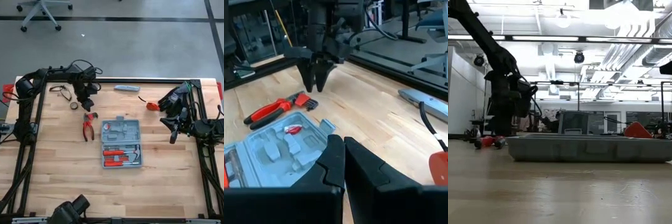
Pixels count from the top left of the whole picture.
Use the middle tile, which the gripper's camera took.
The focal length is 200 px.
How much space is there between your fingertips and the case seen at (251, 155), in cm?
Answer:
About 28 cm.
